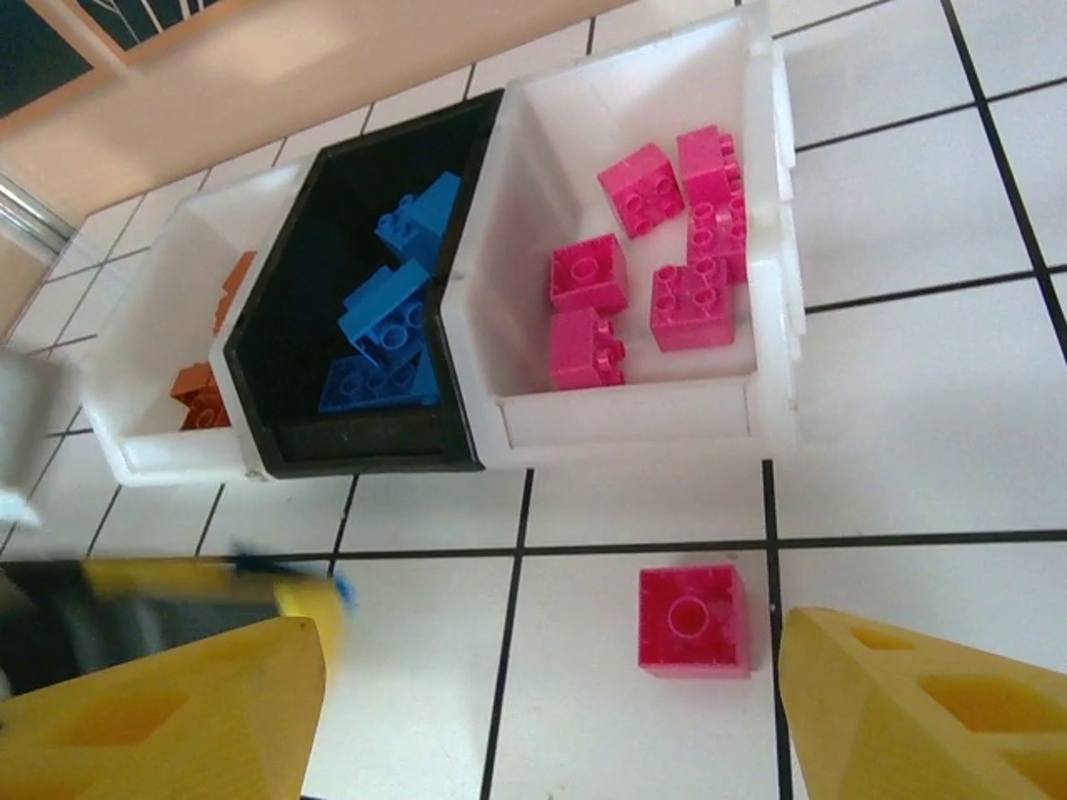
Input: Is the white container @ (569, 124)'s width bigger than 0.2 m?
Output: No
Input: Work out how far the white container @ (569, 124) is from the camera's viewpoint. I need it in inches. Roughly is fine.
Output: Approximately 12 in
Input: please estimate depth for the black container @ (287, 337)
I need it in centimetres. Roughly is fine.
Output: Approximately 32 cm
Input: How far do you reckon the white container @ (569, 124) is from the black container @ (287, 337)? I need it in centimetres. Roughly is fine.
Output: Approximately 17 cm
